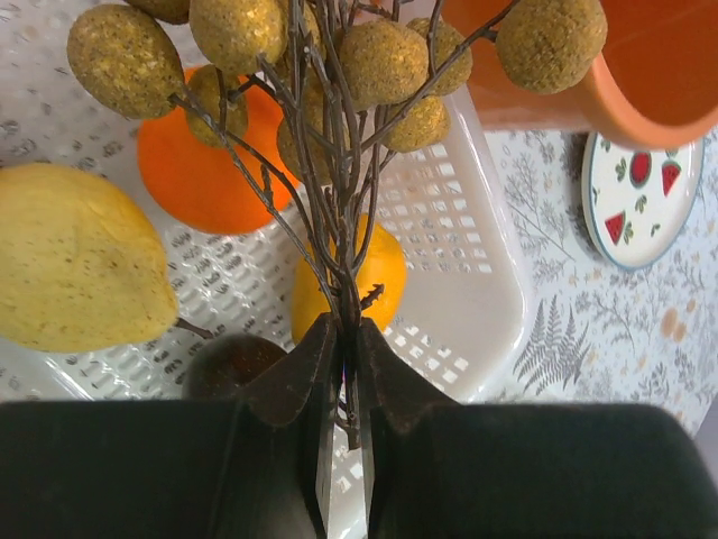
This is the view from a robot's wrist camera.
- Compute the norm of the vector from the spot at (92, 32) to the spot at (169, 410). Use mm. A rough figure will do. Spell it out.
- One hundred millimetres.
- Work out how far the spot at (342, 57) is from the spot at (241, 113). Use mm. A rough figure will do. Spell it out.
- Thirty-six millimetres.
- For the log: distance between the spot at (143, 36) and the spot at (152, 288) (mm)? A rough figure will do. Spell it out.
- One hundred seven millimetres.
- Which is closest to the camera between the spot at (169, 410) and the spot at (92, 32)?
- The spot at (169, 410).
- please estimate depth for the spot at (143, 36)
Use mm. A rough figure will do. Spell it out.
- One hundred one millimetres.
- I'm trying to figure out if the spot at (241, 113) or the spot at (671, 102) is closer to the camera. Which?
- The spot at (241, 113).
